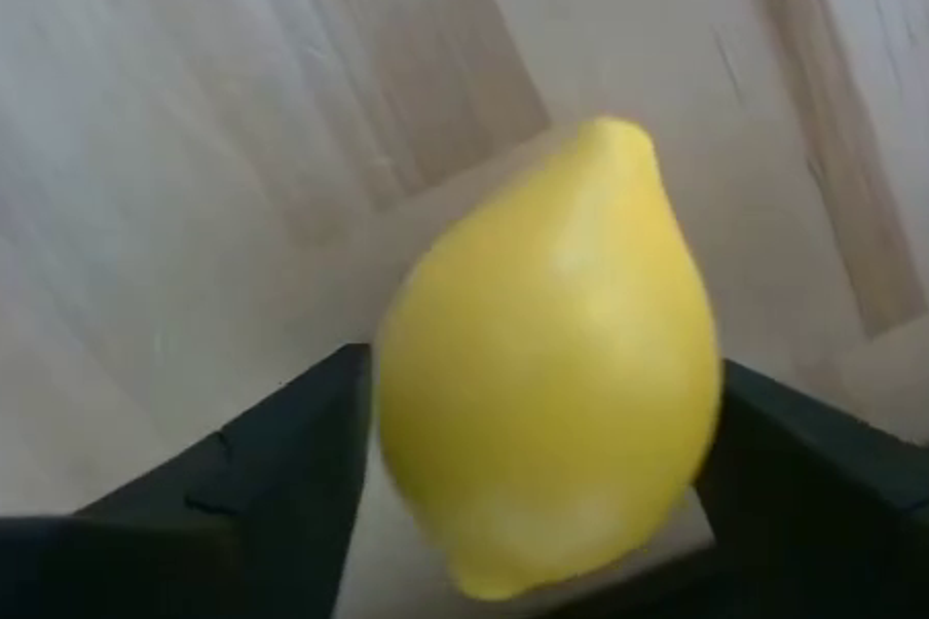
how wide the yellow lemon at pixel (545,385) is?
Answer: 4.5 cm
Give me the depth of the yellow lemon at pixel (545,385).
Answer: 7.6 cm
